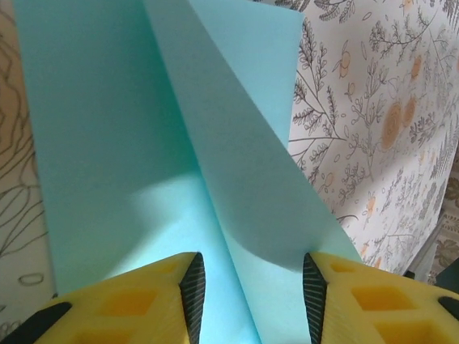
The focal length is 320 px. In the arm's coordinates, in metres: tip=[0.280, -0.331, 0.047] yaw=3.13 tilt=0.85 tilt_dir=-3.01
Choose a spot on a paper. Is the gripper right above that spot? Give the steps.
Paper: pixel (129, 203)
Where the gripper would land: (187, 227)
Error right in the image ≈ -0.020 m
Error up in the image ≈ 0.019 m
Image right, in the arm's axes = (cos(yaw), sin(yaw)) = (cos(3.13), sin(3.13)) = (-1.000, 0.012)
Image up, in the arm's axes = (-sin(yaw), cos(yaw)) = (-0.012, -1.000)
Move = error right · image right + error up · image up = -0.020 · (-1.000, 0.012) + 0.019 · (-0.012, -1.000) = (0.020, -0.019) m
New position = tip + move = (0.280, -0.331) + (0.020, -0.019) = (0.300, -0.350) m
Distance to move = √(0.020² + (-0.019)²) = 0.028 m
Lined up (within 0.02 m)? 0.028 ≥ 0.02, so no
